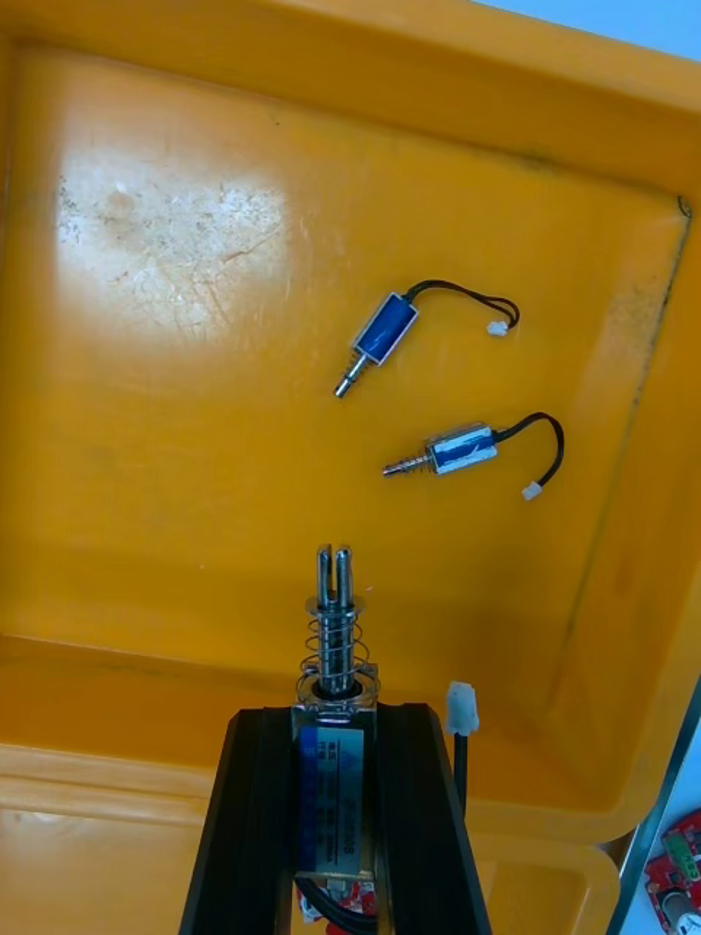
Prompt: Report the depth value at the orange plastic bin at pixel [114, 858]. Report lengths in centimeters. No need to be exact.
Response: About 31 centimeters.

